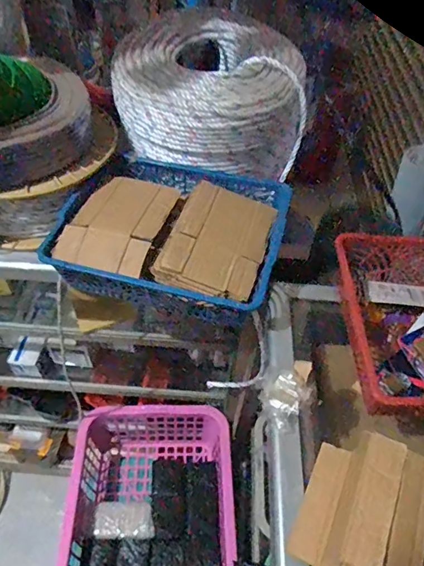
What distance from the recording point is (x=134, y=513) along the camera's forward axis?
2.883ft

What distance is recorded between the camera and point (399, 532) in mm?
361

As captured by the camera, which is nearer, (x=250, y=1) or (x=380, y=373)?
(x=380, y=373)

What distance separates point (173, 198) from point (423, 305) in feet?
1.171

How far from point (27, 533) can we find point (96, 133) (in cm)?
120.1

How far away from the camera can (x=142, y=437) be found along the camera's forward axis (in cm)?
100.6

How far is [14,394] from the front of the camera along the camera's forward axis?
1.166 metres

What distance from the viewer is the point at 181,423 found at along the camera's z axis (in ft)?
3.304

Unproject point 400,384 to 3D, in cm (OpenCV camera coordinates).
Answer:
(21.7, 11.7, 51.4)

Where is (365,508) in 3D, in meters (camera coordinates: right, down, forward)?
(0.127, 0.187, 0.371)

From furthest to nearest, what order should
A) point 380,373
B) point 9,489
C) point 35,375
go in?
point 9,489, point 35,375, point 380,373

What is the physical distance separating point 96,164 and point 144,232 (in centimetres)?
14.4

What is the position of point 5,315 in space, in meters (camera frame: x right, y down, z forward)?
(-0.485, 0.075, 1.046)

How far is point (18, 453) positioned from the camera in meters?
1.273

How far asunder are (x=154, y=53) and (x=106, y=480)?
33.35 inches

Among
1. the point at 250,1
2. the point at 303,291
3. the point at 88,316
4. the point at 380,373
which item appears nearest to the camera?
the point at 380,373

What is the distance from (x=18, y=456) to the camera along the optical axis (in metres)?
1.278

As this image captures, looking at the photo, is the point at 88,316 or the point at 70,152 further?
the point at 88,316

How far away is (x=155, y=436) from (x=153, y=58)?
2.516 feet

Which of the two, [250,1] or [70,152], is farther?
[250,1]

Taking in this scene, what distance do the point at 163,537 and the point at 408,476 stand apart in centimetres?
62.0

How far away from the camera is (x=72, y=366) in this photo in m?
0.991

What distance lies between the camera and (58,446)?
1272 millimetres
